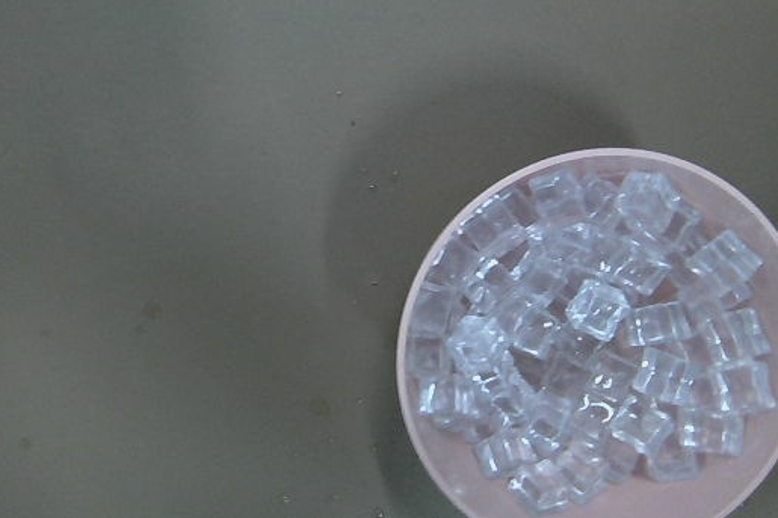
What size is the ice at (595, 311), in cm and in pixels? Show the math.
Actual span ≈ 2.8 cm
Edges: (583, 332), (610, 288)
Span in the image = √((610 − 583)² + (332 − 288)²) = 52 px
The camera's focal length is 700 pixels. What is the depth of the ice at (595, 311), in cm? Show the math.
Distance from the camera = focal length × actual span / span in the image = 700 × 2.8 / 52 = 37.7 cm
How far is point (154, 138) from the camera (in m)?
0.40
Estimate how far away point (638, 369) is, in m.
0.37
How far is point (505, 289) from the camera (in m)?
0.36
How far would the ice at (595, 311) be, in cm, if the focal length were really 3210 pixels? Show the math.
Distance from the camera = focal length × actual span / span in the image = 3210 × 2.8 / 52 = 172.8 cm
